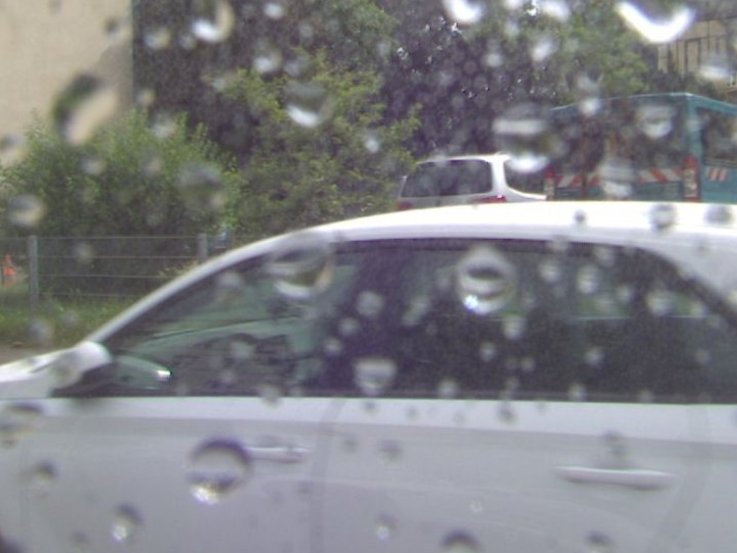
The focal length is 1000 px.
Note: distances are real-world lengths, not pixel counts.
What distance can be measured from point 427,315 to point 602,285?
0.50 m

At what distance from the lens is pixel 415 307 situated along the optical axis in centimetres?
266

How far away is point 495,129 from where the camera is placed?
37721mm

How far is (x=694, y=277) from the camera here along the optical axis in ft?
7.38

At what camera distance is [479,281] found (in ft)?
8.87

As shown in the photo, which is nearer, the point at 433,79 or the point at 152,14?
the point at 152,14

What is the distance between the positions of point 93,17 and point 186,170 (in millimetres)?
17614

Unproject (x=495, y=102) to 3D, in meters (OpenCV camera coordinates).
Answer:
(4.82, -6.29, 37.42)

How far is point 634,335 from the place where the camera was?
2.30 metres

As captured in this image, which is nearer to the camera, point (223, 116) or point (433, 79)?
point (223, 116)

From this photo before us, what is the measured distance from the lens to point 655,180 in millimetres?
11858

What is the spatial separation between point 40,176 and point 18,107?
15.1 metres

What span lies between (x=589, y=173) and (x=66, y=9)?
21.0 meters

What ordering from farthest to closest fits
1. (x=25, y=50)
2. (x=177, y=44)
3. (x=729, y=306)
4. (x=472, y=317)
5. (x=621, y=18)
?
(x=177, y=44) → (x=25, y=50) → (x=621, y=18) → (x=472, y=317) → (x=729, y=306)

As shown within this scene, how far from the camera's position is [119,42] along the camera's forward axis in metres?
30.2

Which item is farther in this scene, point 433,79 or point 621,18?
point 433,79

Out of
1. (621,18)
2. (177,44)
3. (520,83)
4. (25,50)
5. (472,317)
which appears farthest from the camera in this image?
(520,83)

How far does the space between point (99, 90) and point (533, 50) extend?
654 inches

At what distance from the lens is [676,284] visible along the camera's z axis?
2339 mm

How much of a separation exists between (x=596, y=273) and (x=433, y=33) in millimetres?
40156

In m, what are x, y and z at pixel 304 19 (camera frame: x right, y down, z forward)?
(-2.14, -8.26, 33.15)

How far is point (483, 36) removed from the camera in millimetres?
38291

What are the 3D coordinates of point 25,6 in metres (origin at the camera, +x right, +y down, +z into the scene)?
(-9.45, -7.16, 27.40)
